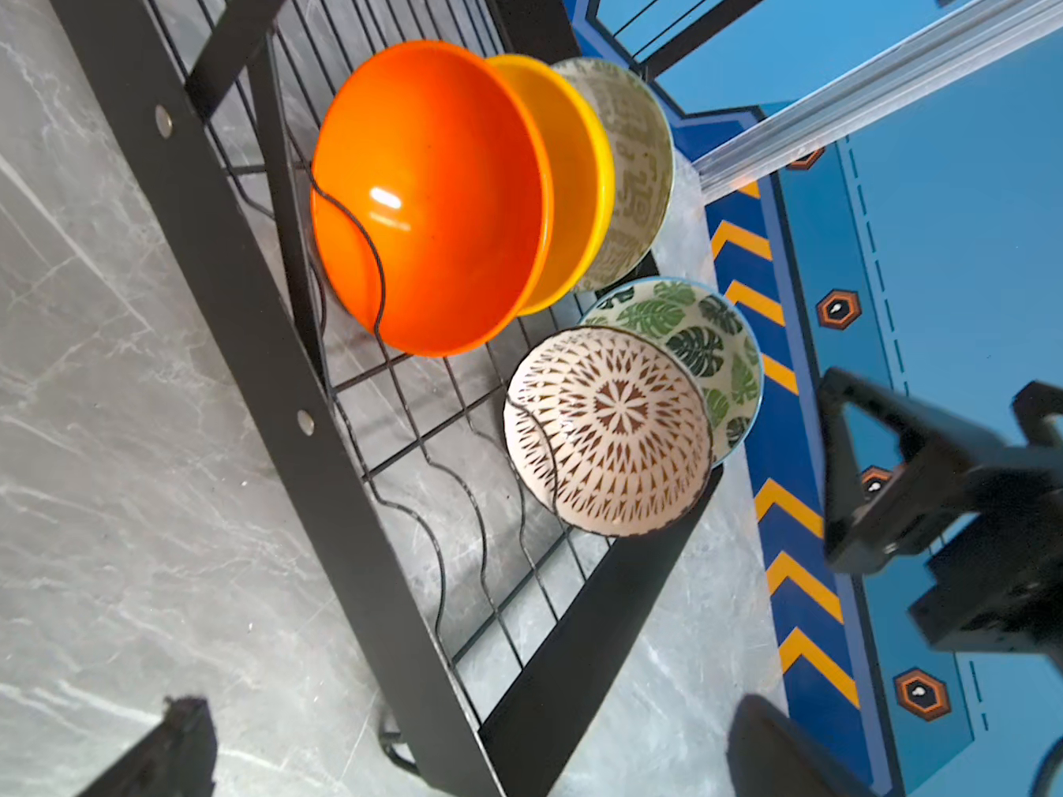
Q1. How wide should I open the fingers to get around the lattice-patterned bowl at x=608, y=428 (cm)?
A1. About 11.3 cm

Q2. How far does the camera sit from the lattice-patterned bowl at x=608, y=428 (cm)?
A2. About 31.2 cm

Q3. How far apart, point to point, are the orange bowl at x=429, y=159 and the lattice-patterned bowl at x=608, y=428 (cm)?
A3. About 16.8 cm

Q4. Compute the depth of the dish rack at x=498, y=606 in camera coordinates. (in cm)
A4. About 29.9 cm

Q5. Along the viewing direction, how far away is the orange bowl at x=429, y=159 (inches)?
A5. About 9.1 in

